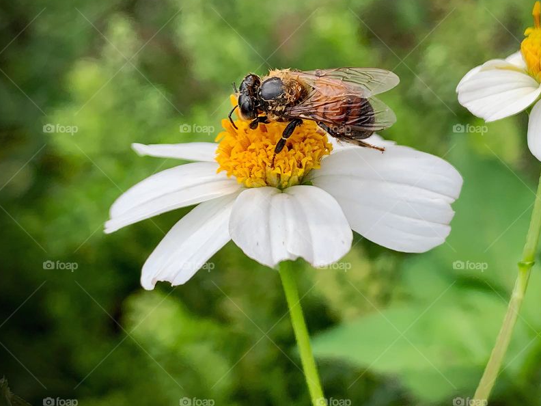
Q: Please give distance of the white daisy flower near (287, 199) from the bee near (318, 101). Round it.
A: 1 centimetre
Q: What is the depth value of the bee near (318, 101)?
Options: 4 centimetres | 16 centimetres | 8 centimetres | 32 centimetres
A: 8 centimetres
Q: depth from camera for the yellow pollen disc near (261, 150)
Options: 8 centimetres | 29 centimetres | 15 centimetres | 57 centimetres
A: 8 centimetres
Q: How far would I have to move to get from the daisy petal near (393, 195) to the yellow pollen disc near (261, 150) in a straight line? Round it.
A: 1 centimetre
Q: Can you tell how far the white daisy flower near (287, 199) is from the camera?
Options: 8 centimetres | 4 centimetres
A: 8 centimetres
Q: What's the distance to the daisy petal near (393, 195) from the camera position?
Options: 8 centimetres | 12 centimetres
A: 8 centimetres
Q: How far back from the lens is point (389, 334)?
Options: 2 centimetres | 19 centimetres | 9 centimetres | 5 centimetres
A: 9 centimetres
